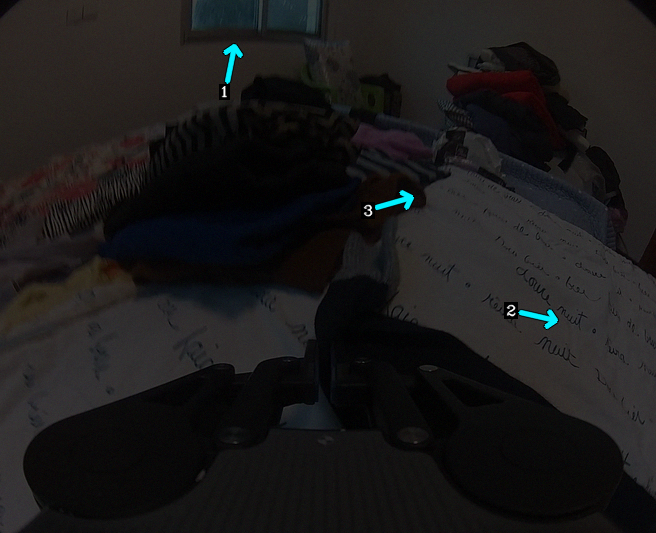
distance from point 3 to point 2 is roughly 213 mm
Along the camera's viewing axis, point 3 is 344 mm out.
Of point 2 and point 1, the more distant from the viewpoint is point 1.
